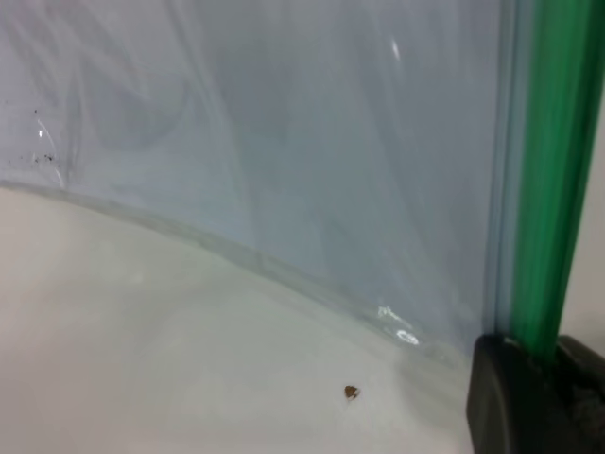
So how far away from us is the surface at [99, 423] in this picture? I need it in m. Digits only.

0.186

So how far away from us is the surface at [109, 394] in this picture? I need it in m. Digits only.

0.188

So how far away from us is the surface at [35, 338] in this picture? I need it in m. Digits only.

0.196

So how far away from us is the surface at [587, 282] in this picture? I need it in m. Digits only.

0.166

